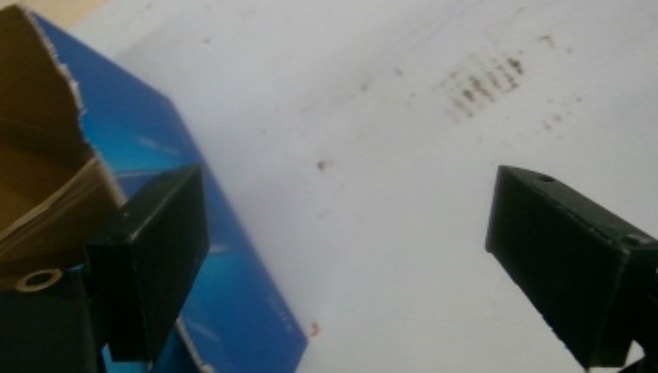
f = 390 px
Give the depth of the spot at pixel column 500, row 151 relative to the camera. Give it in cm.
Approximately 32.4 centimetres

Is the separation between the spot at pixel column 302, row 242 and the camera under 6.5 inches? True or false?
False

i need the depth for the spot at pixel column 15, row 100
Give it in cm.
Approximately 24.0 centimetres

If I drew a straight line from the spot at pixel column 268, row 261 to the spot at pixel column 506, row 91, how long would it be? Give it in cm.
Approximately 24.1 centimetres

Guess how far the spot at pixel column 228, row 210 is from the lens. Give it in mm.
Approximately 327 millimetres

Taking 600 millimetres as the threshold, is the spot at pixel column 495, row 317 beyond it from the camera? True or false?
False

